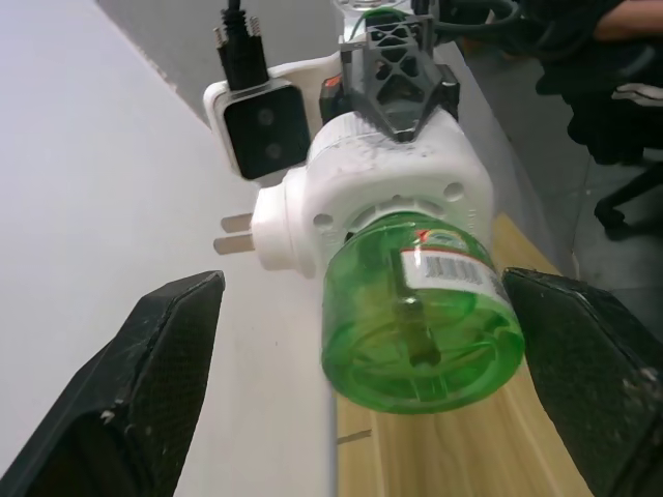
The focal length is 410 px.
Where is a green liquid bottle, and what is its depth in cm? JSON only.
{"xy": [422, 337], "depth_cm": 8.3}
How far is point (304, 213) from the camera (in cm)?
11.2
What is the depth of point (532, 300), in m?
0.088
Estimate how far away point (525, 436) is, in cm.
31.3
